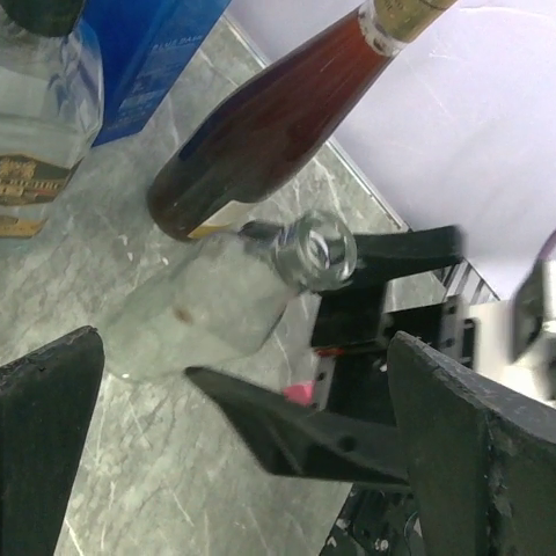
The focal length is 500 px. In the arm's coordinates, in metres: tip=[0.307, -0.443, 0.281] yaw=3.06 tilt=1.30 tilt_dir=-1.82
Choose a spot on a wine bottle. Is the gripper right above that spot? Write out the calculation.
Wine bottle: at (266, 127)
Going straight down, the gripper lands at: (59, 414)
Error right in the picture ~ 0.062 m
Error up in the picture ~ 0.162 m
Picture right, in the arm's axes = (cos(yaw), sin(yaw)) = (cos(3.06), sin(3.06)) = (-0.997, 0.082)
Picture up, in the arm's axes = (-sin(yaw), cos(yaw)) = (-0.082, -0.997)
Move = error right * picture right + error up * picture up = 0.062 * (-0.997, 0.082) + 0.162 * (-0.082, -0.997) = (-0.075, -0.156) m
New position = tip + move = (0.307, -0.443) + (-0.075, -0.156) = (0.232, -0.599) m
Distance to move = sqrt((-0.075)**2 + (-0.156)**2) = 0.173 m
Lined up (within 0.02 m)? 0.173 >= 0.02, so no
